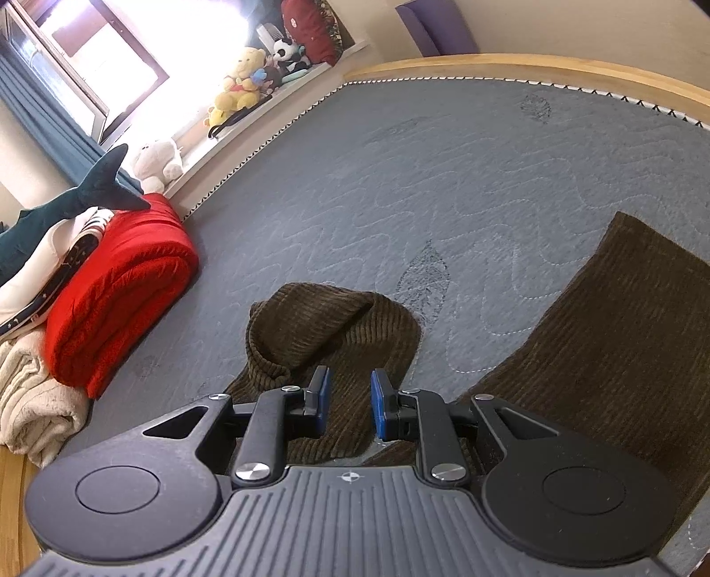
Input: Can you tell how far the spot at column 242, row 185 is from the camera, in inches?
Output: It's 40.6 in away.
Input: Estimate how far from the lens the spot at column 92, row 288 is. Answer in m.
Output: Somewhere near 0.630 m.
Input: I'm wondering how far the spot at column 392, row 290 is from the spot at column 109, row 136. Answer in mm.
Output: My estimate is 2189 mm.
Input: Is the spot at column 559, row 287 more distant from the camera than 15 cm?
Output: yes
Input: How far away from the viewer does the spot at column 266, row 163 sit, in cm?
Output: 104.5 cm, roughly.
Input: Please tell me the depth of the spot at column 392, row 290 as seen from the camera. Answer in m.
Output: 0.423 m from the camera.
